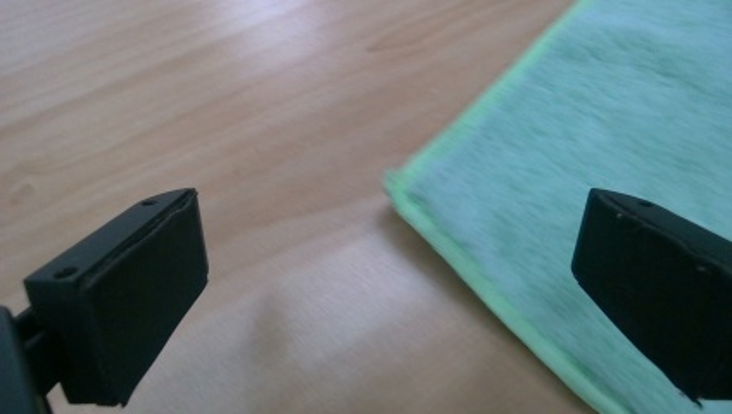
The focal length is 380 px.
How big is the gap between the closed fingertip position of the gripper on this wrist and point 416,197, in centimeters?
3.9

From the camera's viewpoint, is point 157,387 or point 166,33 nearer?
point 157,387

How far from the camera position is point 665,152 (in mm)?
152

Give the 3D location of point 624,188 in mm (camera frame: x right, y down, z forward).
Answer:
(101, -7, 145)

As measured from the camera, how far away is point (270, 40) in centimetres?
18.1

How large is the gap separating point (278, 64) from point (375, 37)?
0.049 meters

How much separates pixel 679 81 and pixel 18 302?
27.9cm

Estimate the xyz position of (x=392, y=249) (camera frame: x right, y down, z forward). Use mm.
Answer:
(9, 15, 135)

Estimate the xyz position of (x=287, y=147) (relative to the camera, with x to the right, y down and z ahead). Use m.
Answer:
(-0.032, -0.025, 0.154)

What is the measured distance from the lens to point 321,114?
0.529 ft

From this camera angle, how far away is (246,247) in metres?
0.135

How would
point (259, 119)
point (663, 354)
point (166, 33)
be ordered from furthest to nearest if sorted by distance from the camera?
1. point (166, 33)
2. point (259, 119)
3. point (663, 354)

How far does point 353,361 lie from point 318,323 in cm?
1.6

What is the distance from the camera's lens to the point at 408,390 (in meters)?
0.115

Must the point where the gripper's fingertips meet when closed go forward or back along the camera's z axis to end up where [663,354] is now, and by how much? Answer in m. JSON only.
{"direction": "back", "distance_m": 0.041}

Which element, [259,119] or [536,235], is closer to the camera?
[536,235]

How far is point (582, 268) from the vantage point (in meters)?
0.084

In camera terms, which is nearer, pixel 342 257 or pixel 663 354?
pixel 663 354

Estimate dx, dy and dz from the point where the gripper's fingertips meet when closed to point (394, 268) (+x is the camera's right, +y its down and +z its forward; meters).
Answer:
(0.005, 0.026, 0.024)

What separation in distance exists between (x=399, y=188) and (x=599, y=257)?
0.078m

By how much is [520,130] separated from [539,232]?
46mm

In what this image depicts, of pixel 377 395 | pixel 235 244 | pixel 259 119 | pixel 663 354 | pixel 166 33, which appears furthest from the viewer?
pixel 166 33

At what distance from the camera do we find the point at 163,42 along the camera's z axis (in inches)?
7.14

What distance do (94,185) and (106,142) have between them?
2.1 centimetres

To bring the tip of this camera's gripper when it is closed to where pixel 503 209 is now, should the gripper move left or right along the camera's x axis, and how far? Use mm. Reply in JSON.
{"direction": "right", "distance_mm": 47}

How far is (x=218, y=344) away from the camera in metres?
0.121

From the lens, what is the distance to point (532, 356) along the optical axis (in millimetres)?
119
